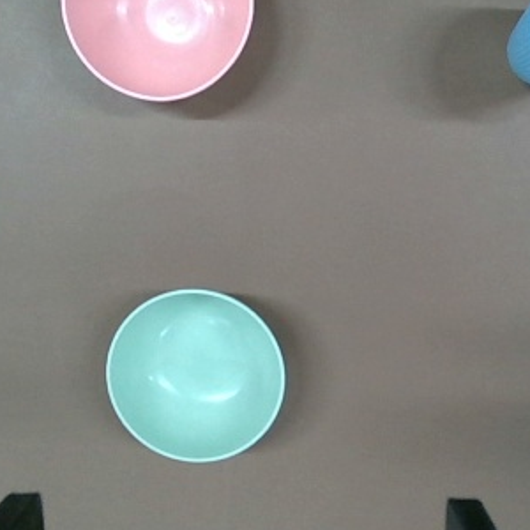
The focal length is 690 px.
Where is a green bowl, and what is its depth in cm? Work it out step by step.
Location: (195, 363)
Opposite edges: (106, 376), (285, 376)
Span in pixels = 285 - 106 = 179 px
True span ≈ 13.7 cm
Depth = focal length · true span / span in pixels = 690 · 13.7 / 179 = 52.8 cm
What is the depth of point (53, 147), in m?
0.545
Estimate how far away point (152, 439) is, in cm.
53.1
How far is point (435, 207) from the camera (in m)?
0.540
